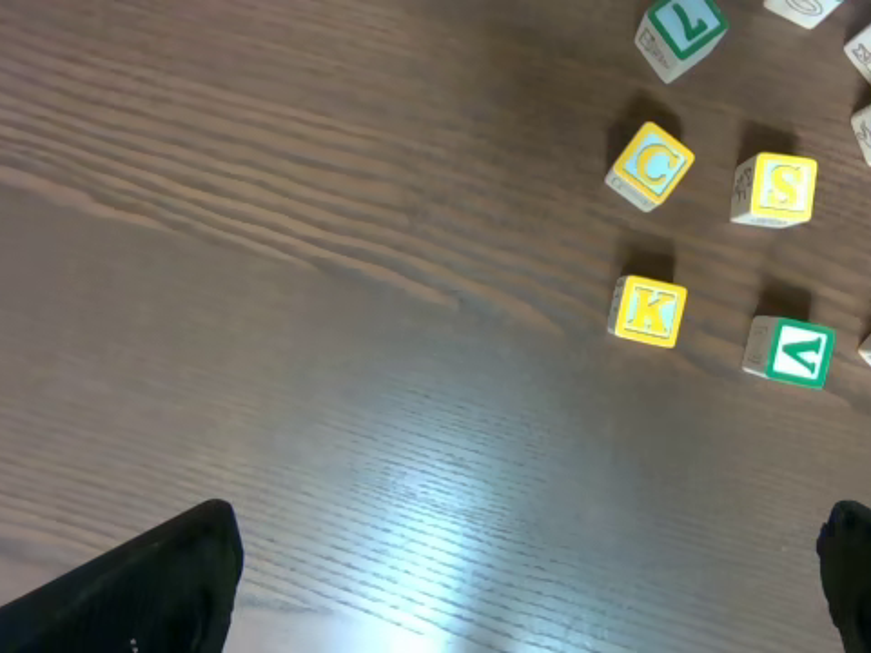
Before grasping the light-wood cube at (772,196), what lateral and vertical alignment move is needed? I need it in cm.
11.9 cm right; 0.4 cm up
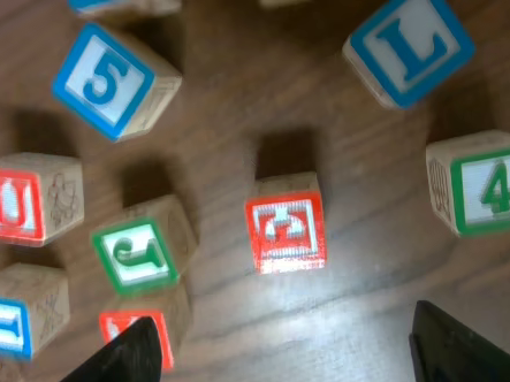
Before grasping the askew cube at (284,218), what lateral and vertical alignment move is needed? I need it in cm.
0.4 cm right; 0.7 cm up
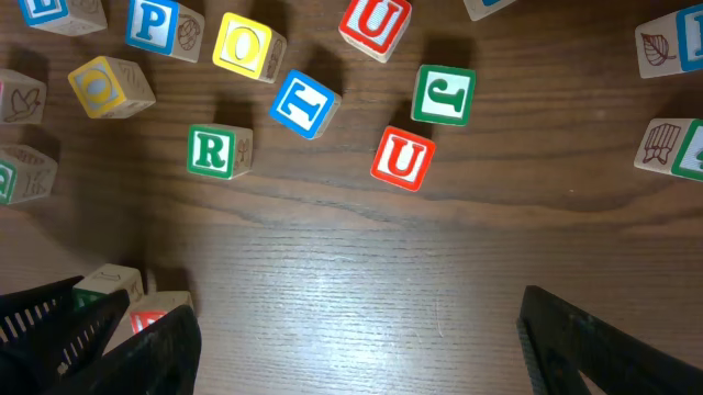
Before grasping the green-lettered cube at (445,83), what lateral and vertical alignment move is needed? I need it in cm.
5.2 cm right; 4.6 cm up
